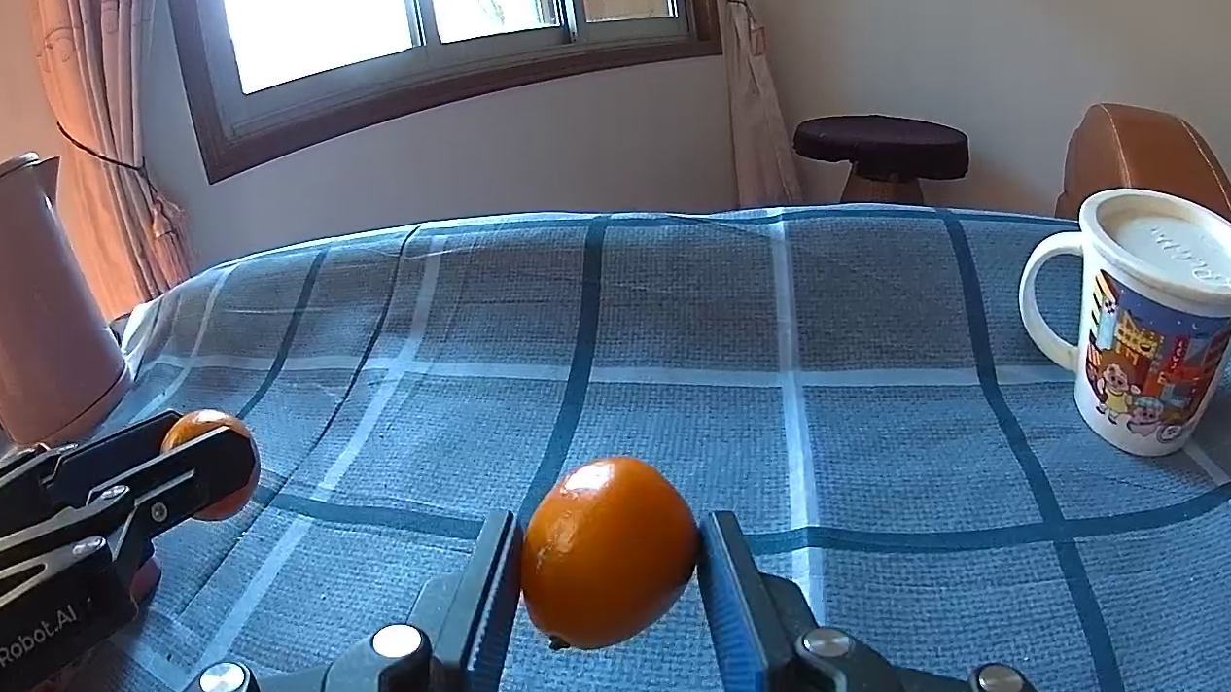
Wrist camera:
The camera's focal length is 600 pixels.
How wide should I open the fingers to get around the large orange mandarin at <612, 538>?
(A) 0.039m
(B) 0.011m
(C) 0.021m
A
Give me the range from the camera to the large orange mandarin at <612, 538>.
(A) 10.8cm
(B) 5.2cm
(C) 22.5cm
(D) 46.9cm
A
